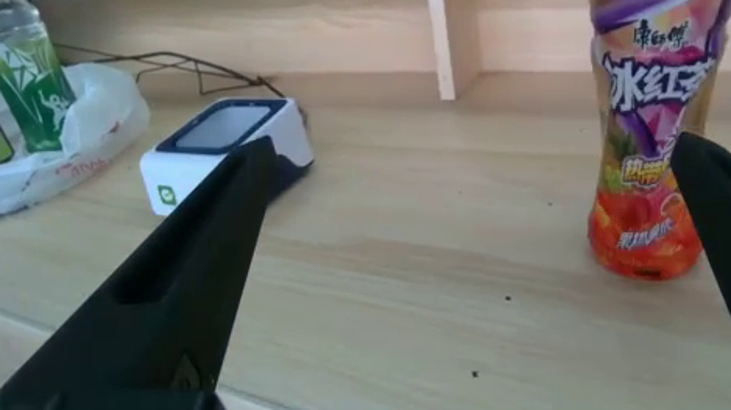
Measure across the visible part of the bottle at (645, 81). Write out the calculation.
True size ≈ 5.4 cm
Endpoints: (594, 74), (711, 91)
Size in the image = √((711 - 594)² + (91 - 74)²) = 118 px
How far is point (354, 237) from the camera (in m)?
0.362
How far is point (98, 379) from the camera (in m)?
0.063
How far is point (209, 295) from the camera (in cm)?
8.4
